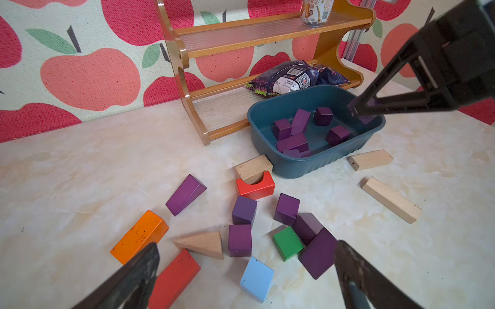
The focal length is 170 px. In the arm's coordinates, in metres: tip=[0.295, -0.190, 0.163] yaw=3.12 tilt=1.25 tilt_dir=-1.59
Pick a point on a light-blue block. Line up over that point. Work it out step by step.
Light-blue block: at (258, 274)
Going straight down, the gripper lands at: (244, 290)
Offset right in the picture ≈ 0.016 m
Offset up in the picture ≈ 0.013 m
Picture right, in the arm's axes = (cos(yaw), sin(yaw)) = (cos(3.12), sin(3.12)) = (-1.000, 0.022)
Picture up, in the arm's axes = (-sin(yaw), cos(yaw)) = (-0.022, -1.000)
Move = offset right × picture right + offset up × picture up = 0.016 × (-1.000, 0.022) + 0.013 × (-0.022, -1.000) = (-0.016, -0.013) m
New position = tip + move = (0.295, -0.190) + (-0.016, -0.013) = (0.279, -0.203) m
Distance to move = √((-0.016)² + (-0.013)²) = 0.021 m
Lined up already (within 0.02 m)? 0.021 ≥ 0.02, so no
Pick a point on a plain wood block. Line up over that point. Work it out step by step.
Plain wood block: at (384, 194)
Going straight down, the gripper lands at: (244, 290)
Offset right in the picture ≈ 0.223 m
Offset up in the picture ≈ 0.116 m
Picture right, in the arm's axes = (cos(yaw), sin(yaw)) = (cos(3.12), sin(3.12)) = (-1.000, 0.022)
Picture up, in the arm's axes = (-sin(yaw), cos(yaw)) = (-0.022, -1.000)
Move = offset right × picture right + offset up × picture up = 0.223 × (-1.000, 0.022) + 0.116 × (-0.022, -1.000) = (-0.226, -0.111) m
New position = tip + move = (0.295, -0.190) + (-0.226, -0.111) = (0.069, -0.301) m
Distance to move = √((-0.226)² + (-0.111)²) = 0.252 m
Lined up already (within 0.02 m)? 0.252 ≥ 0.02, so no
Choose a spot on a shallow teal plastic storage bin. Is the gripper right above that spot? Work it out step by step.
Shallow teal plastic storage bin: at (279, 107)
Going straight down, the gripper lands at: (244, 290)
Offset right in the picture ≈ 0.076 m
Offset up in the picture ≈ 0.293 m
Picture right, in the arm's axes = (cos(yaw), sin(yaw)) = (cos(3.12), sin(3.12)) = (-1.000, 0.022)
Picture up, in the arm's axes = (-sin(yaw), cos(yaw)) = (-0.022, -1.000)
Move = offset right × picture right + offset up × picture up = 0.076 × (-1.000, 0.022) + 0.293 × (-0.022, -1.000) = (-0.082, -0.291) m
New position = tip + move = (0.295, -0.190) + (-0.082, -0.291) = (0.213, -0.481) m
Distance to move = √((-0.082)² + (-0.291)²) = 0.302 m
Lined up (within 0.02 m)? 0.302 ≥ 0.02, so no
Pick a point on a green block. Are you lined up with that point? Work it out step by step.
Green block: at (286, 239)
Going straight down, the gripper lands at: (244, 290)
Offset right in the picture ≈ 0.056 m
Offset up in the picture ≈ 0.052 m
Picture right, in the arm's axes = (cos(yaw), sin(yaw)) = (cos(3.12), sin(3.12)) = (-1.000, 0.022)
Picture up, in the arm's axes = (-sin(yaw), cos(yaw)) = (-0.022, -1.000)
Move = offset right × picture right + offset up × picture up = 0.056 × (-1.000, 0.022) + 0.052 × (-0.022, -1.000) = (-0.057, -0.051) m
New position = tip + move = (0.295, -0.190) + (-0.057, -0.051) = (0.238, -0.241) m
Distance to move = √((-0.057)² + (-0.051)²) = 0.076 m
Lined up (within 0.02 m)? 0.076 ≥ 0.02, so no
